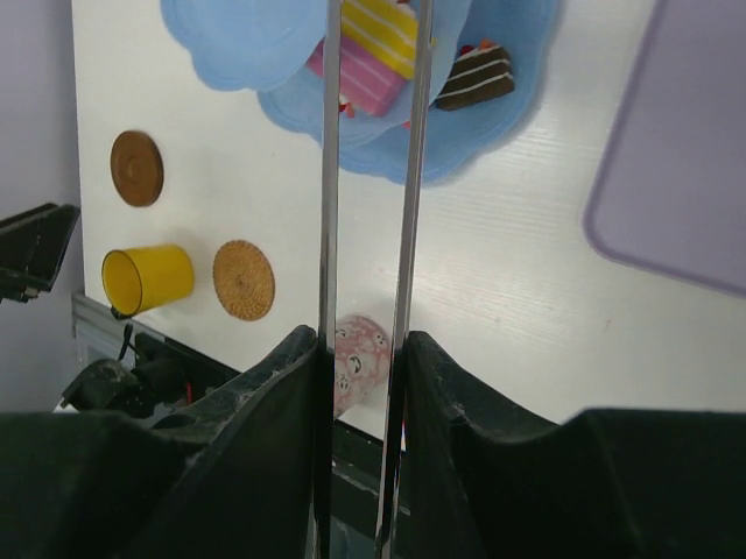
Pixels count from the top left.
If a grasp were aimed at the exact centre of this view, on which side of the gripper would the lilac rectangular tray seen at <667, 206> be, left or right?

right

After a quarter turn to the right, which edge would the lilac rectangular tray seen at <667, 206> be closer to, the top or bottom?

bottom

